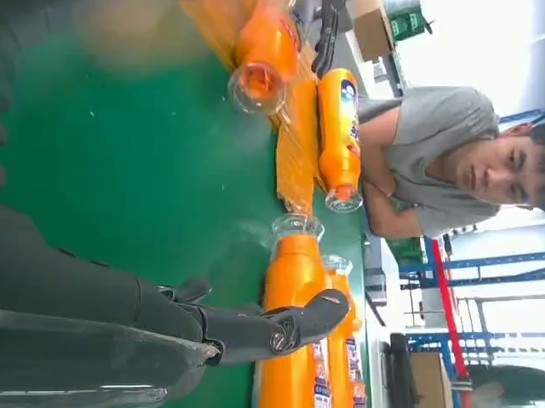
Input: How far away does the point at (410, 138) sit from the point where this was shot? (Unit: inches) Round it. Spell it out.
Output: Thirty-four inches.
Input: How far away does the point at (374, 128) sit from the point where this was shot? (Unit: inches) Round it. Spell it out.
Output: Thirty-six inches.
Input: How far away does the point at (415, 126) sit from the point where this was shot? (Unit: inches) Round it. Spell it out.
Output: Thirty-four inches.
Input: How far away does the point at (230, 83) sit from the point where this was shot? (Unit: inches) Round it. Spell it out.
Output: Sixteen inches.
